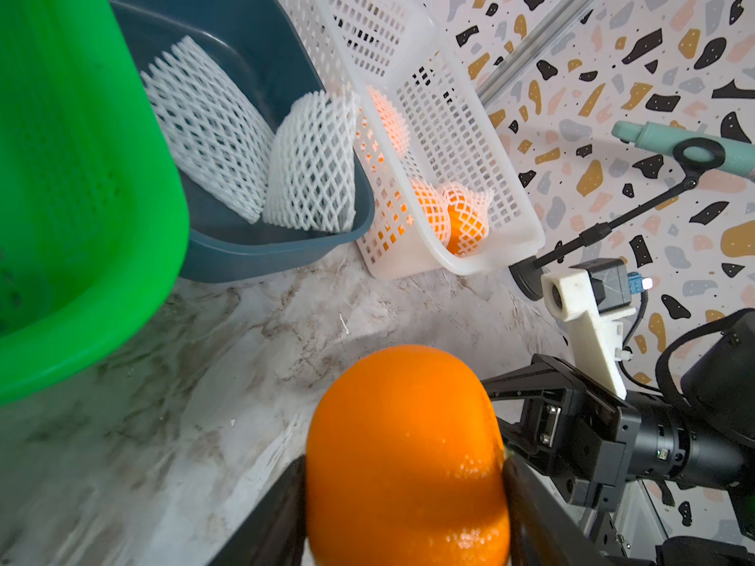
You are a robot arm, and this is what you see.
Operator: how much left or right till im lined up with the green basket at <42, 67>
Round it. Tell me briefly.
Robot: That's 0.15 meters to the left.
Operator: how much left or right till im lined up with the dark blue bin at <244, 32>
Round it. Tell me briefly.
Robot: That's 0.14 meters to the left.
Operator: Quick check: fingertips to the dark blue bin at <244, 32>, along the approach axis, how far? Round it. Tell me briefly.
Robot: Around 0.28 meters to go.
Operator: how far do I still have to push forward to be even with the green basket at <42, 67>
Round it. Tell me briefly.
Robot: Estimated 0.10 meters.
Operator: Which direction, up or down in its own view, must the hand go to point right at the green basket at <42, 67>? Tell me briefly.
Robot: In the picture, up.
Operator: image from the wrist: is it up or down to get on the dark blue bin at <244, 32>
Tell me briefly.
Robot: Go up to aim at the dark blue bin at <244, 32>.
